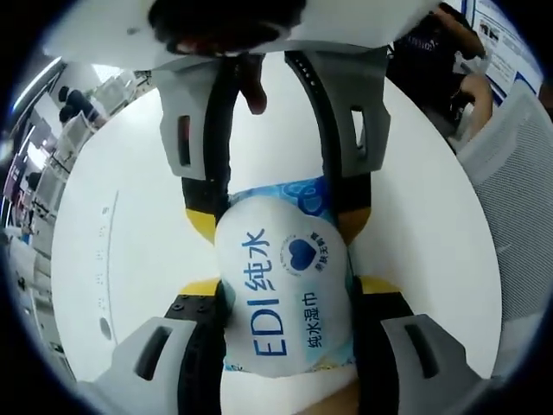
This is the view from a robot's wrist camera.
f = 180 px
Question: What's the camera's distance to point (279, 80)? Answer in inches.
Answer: Maybe 11.4 in.

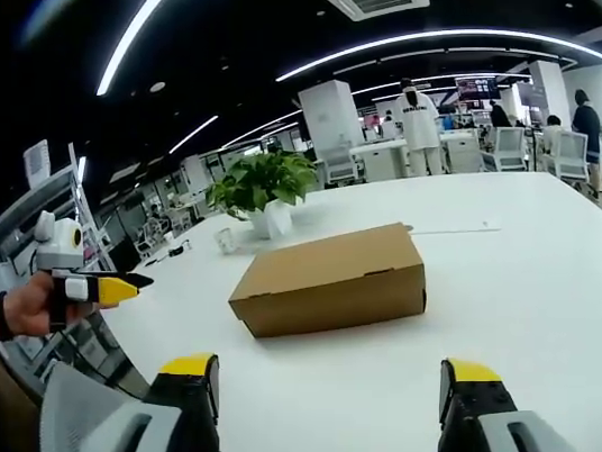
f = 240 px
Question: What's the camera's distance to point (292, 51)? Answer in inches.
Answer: Maybe 129.7 in.

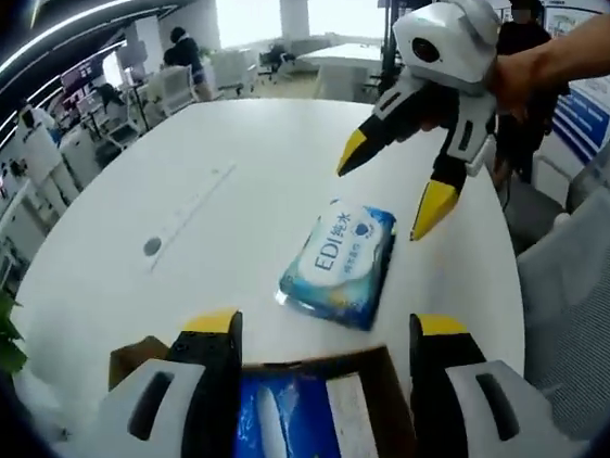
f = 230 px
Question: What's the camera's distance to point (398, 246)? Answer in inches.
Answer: Maybe 12.0 in.

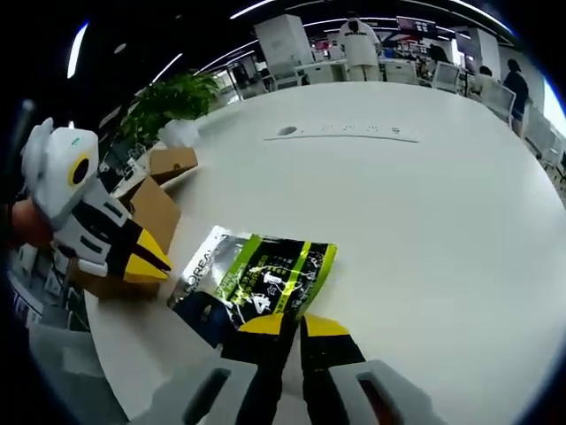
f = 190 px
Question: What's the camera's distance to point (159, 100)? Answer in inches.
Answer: Maybe 14.8 in.

